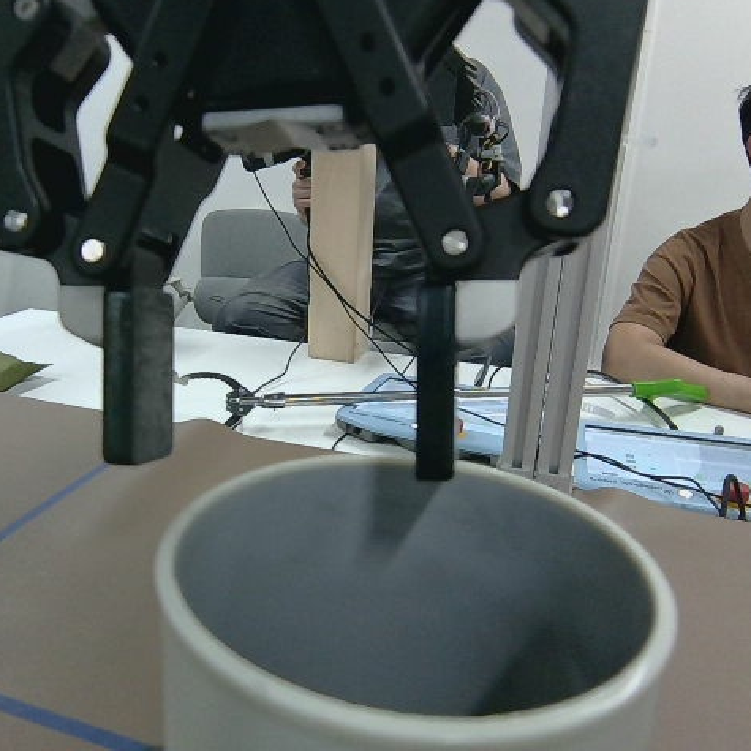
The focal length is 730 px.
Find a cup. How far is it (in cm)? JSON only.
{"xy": [356, 607], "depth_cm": 15.6}
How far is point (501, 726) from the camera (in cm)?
10.4
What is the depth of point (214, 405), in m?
1.13
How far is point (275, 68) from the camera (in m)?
0.14
